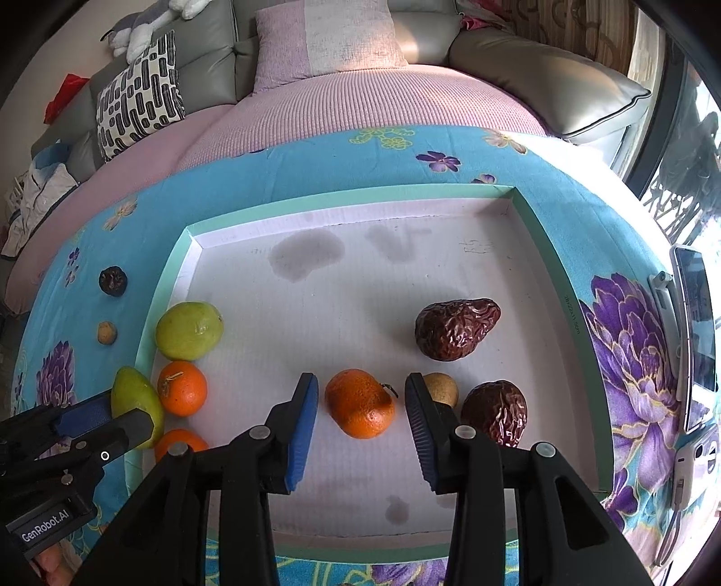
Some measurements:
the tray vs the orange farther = The tray
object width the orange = 3.6 centimeters
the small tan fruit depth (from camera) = 12.6 centimeters
